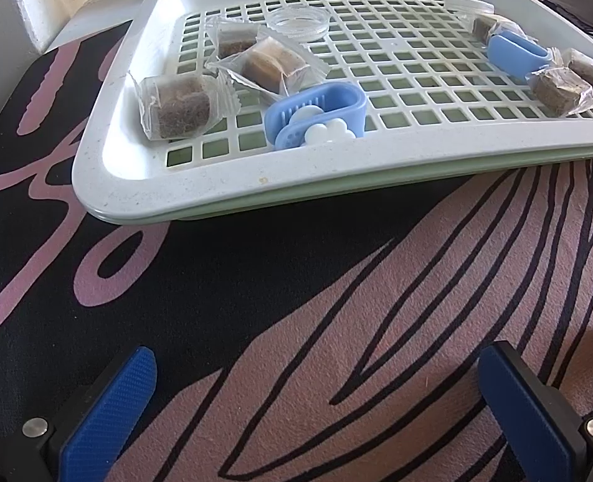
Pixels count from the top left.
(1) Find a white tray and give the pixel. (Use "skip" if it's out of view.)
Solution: column 188, row 186
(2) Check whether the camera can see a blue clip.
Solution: Yep
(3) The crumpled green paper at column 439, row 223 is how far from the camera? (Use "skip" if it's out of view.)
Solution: skip
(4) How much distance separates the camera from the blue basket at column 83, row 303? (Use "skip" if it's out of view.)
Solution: skip
